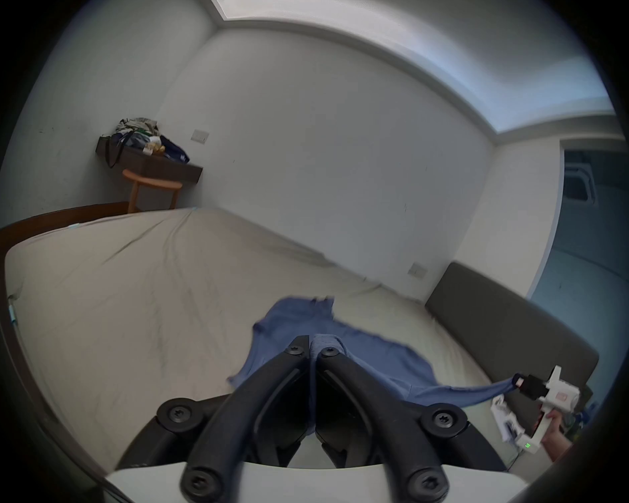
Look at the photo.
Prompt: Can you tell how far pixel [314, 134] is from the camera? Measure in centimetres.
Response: 124.6 centimetres.

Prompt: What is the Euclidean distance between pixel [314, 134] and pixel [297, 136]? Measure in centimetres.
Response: 13.1 centimetres.

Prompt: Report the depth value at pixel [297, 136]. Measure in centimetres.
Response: 125.5 centimetres.

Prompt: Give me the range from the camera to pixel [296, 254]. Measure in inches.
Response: 38.9 inches.

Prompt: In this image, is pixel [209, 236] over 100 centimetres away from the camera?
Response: No.

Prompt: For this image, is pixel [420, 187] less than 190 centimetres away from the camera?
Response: Yes.

